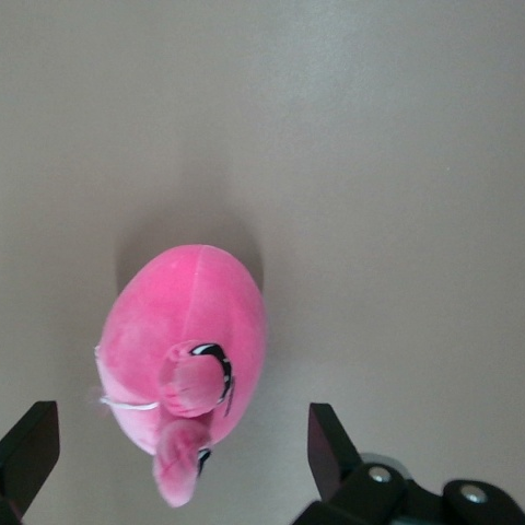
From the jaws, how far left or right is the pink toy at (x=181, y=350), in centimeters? 1.1 cm left or so.
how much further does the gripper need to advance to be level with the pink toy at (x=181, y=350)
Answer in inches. Roughly 5.4 in.
